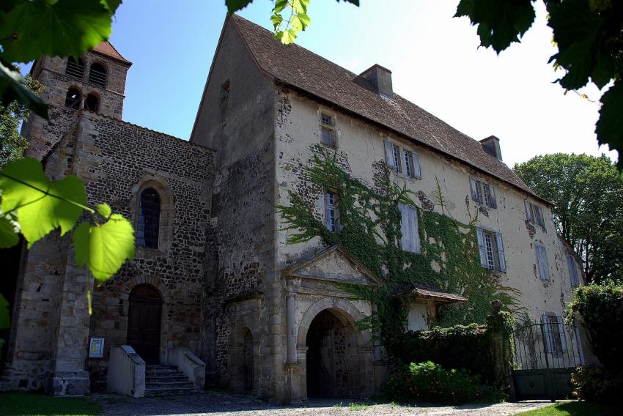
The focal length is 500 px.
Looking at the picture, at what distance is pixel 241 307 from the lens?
13.6 meters

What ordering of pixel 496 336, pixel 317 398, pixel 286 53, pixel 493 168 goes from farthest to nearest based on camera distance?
1. pixel 493 168
2. pixel 286 53
3. pixel 317 398
4. pixel 496 336

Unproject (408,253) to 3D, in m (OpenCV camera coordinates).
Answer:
(3.13, 1.48, 16.08)

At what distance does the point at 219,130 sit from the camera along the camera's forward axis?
1719 cm

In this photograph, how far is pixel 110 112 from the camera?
24.0m

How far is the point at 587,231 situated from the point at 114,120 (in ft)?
92.5

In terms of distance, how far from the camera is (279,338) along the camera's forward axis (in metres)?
12.1

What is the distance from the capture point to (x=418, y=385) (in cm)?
1173

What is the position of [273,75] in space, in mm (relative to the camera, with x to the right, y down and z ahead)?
(-1103, -3793, 14281)

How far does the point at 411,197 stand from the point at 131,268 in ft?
30.5

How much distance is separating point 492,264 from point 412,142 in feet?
20.4

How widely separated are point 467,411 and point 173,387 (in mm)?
7139

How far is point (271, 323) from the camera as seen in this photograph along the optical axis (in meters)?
12.3

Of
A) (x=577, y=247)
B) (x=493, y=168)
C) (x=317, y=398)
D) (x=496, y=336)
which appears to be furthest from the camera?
(x=577, y=247)

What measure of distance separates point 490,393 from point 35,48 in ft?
39.8

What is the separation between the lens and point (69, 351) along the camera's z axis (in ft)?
39.4

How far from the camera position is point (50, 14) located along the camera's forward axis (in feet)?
4.02

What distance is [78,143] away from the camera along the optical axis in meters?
13.9

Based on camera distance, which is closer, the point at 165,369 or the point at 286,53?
the point at 165,369

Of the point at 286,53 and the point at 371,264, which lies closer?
the point at 371,264

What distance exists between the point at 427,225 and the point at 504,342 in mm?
5934

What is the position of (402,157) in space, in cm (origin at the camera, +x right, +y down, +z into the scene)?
(321, -179, 1753)

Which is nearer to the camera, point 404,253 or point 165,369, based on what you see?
point 165,369
